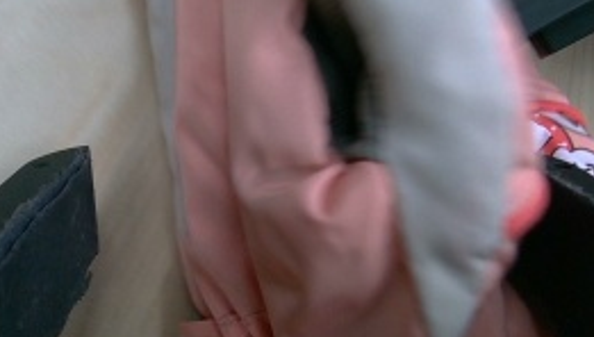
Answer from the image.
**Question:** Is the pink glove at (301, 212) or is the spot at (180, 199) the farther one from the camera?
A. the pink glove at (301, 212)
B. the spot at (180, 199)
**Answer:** B.

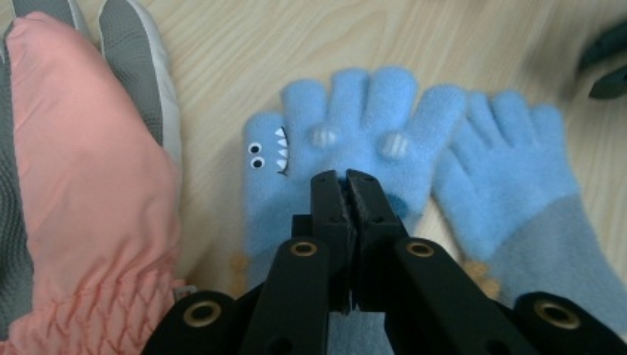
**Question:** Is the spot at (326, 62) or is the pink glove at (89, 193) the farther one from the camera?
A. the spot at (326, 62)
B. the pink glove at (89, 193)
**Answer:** A.

